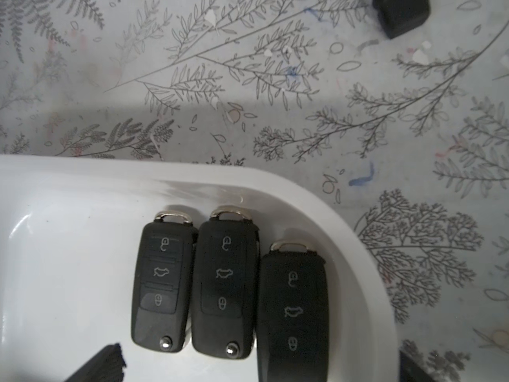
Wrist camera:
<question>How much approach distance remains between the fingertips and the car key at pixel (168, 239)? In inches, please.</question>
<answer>Around 2.1 in to go.</answer>
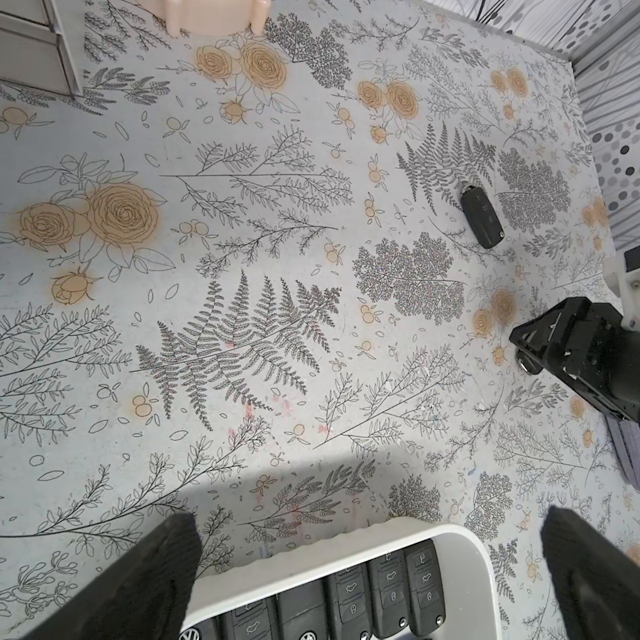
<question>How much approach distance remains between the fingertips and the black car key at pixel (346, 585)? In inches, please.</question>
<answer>Around 3.6 in to go.</answer>
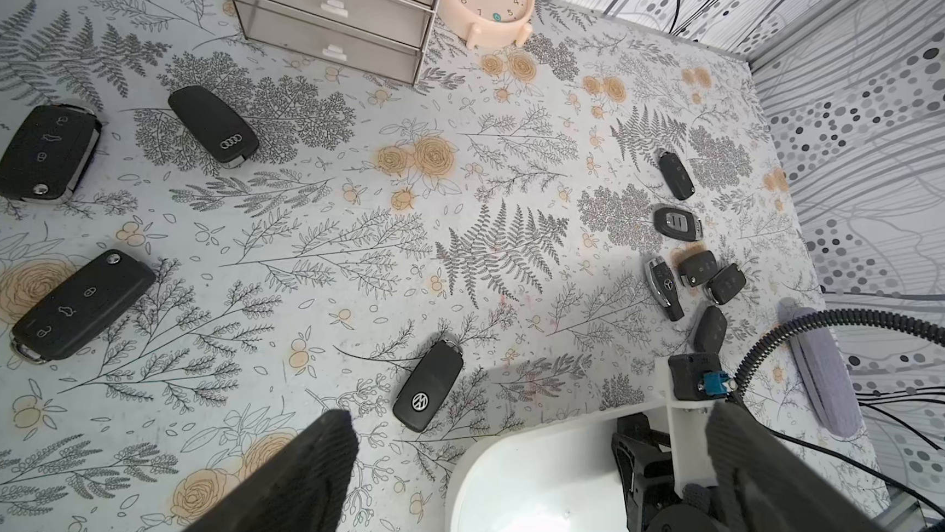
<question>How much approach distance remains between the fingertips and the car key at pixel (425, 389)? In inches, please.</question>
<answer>Around 5.8 in to go.</answer>
